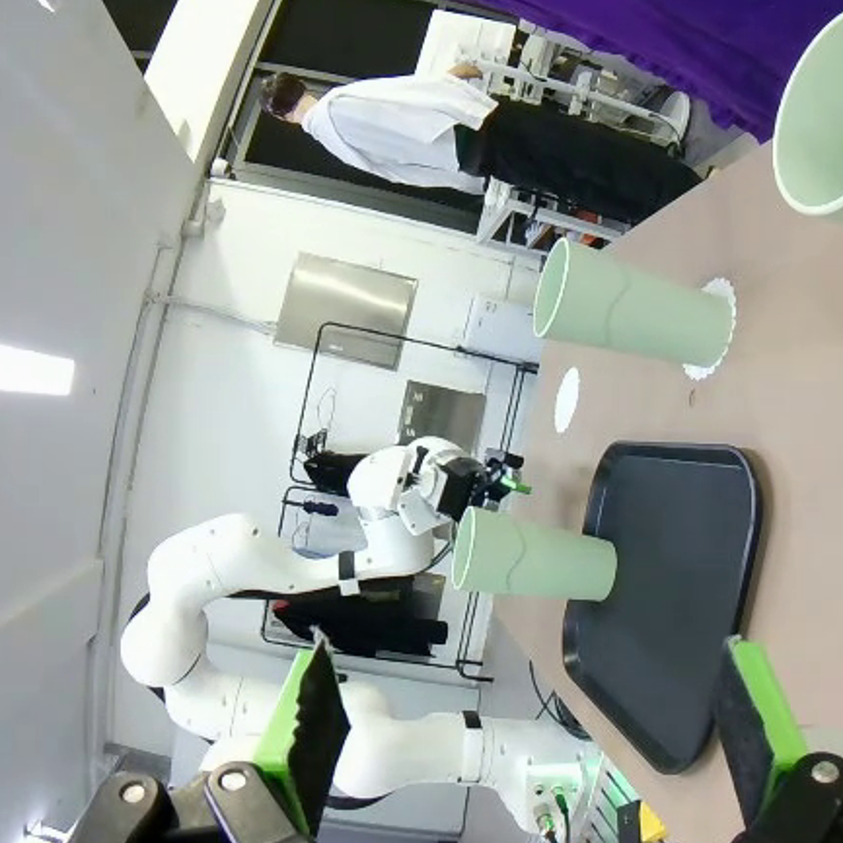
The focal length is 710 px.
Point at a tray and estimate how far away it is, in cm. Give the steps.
Location: (666, 600)
Endpoints: (629, 740), (689, 446)
Size in the image = √((689 - 629)² + (740 - 446)²) = 300 px
Real size ≈ 26.5 cm
Depth = focal length · real size / size in the image = 710 · 26.5 / 300 = 62.7 cm
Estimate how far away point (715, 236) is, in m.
0.643
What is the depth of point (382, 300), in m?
4.245
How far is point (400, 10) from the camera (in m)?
4.201
